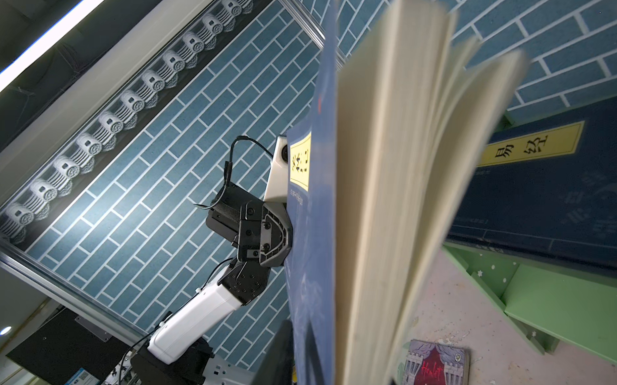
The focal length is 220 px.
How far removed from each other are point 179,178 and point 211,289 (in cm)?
46.5

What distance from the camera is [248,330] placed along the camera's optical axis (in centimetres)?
73.7

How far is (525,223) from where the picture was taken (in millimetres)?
178

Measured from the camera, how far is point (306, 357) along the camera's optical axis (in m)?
0.08

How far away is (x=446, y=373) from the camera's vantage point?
399 mm

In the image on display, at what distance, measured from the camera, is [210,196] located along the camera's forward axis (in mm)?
713

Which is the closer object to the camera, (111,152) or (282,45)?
(111,152)

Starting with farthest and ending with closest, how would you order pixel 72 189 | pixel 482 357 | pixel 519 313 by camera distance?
pixel 72 189 → pixel 482 357 → pixel 519 313

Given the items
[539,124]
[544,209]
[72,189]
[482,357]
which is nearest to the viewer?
[544,209]

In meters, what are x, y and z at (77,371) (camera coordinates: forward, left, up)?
(0.659, 0.671, -0.485)

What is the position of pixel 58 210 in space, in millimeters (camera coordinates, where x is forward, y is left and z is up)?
(633, 674, -46)

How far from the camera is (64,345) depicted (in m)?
0.67

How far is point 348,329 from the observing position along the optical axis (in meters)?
0.07

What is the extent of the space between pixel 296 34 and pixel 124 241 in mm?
804

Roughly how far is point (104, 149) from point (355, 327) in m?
0.83

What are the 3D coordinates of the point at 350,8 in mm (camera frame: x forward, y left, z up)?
(626, -116, 469)

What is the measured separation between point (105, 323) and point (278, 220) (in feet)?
2.43

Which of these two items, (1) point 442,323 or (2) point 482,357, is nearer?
(2) point 482,357

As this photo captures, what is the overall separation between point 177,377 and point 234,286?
0.645 ft

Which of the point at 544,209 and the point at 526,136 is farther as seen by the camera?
the point at 526,136

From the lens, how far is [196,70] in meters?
0.70

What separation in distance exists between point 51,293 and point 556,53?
1229 millimetres

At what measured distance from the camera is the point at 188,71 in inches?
27.33
